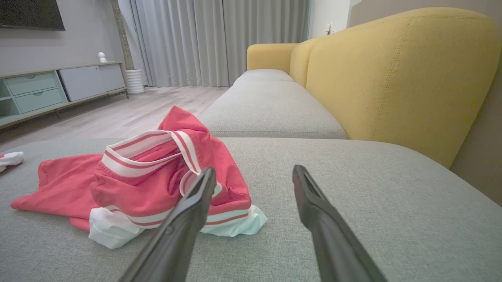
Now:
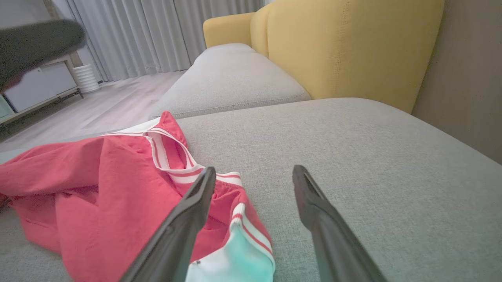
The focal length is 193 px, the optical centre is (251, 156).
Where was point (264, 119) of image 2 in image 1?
[303, 153]
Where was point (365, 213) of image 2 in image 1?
[404, 272]
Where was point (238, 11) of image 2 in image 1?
[282, 40]
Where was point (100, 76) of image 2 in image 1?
[147, 80]
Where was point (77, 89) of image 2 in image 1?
[125, 89]
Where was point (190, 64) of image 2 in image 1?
[229, 82]
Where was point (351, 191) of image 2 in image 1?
[391, 246]
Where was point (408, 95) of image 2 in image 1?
[449, 149]
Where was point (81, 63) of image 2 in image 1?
[133, 67]
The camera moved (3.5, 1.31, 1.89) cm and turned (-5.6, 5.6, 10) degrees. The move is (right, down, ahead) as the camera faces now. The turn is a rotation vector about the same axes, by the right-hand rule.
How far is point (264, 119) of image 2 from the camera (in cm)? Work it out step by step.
Match in image 1: (303, 153)
Lens distortion: small
Without the rotation = (303, 153) rotated by (5.6, -5.6, -10) degrees = (281, 127)
Shift in x = 281 - 264 = 17 px
Pixels from centre = 281 - 251 = 30 px
Depth = (focal length · move right - pixels from centre · move ahead) / shift = (193 · 3.5 - 30 · 1.89) / 17 = (675.5 - 56.7) / 17 = 618.8 / 17 = 36.4 cm
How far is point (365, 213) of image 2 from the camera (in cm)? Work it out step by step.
Match in image 1: (404, 272)
Lens distortion: too large to triangulate
Depth by eye ≈ 18.2 cm
